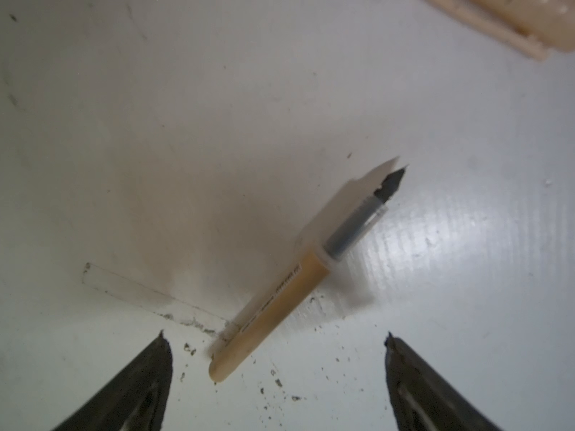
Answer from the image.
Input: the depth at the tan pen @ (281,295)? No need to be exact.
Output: It's 10 cm away.
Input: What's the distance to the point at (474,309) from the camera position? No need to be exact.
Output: It's roughly 11 cm from the lens.
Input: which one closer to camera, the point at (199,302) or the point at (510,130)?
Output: The point at (510,130) is nearer.
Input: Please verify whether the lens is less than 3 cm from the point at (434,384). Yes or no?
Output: no
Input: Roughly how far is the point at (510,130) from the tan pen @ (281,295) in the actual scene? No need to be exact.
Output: 10 cm
